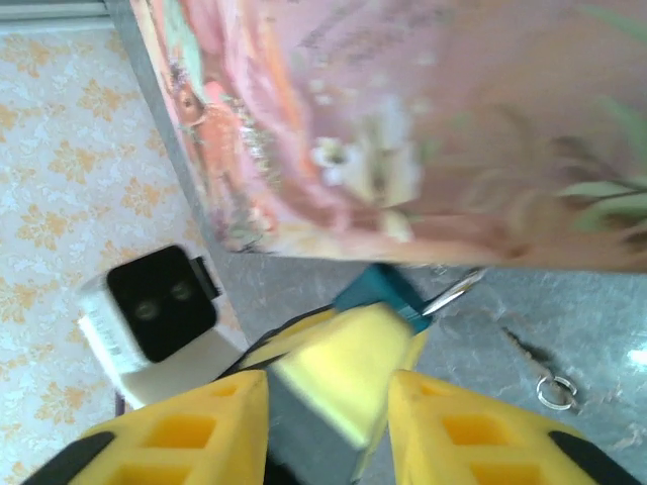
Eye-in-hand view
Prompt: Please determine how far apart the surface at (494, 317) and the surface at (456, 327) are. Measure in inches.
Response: 1.1 inches

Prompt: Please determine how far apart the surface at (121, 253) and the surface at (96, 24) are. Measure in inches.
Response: 12.4 inches

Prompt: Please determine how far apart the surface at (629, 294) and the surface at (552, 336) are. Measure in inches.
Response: 1.5 inches

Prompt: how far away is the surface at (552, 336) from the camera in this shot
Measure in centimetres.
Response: 17.0 centimetres

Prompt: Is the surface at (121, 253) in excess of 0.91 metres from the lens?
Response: No

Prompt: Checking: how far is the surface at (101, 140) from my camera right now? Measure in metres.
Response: 0.536 metres

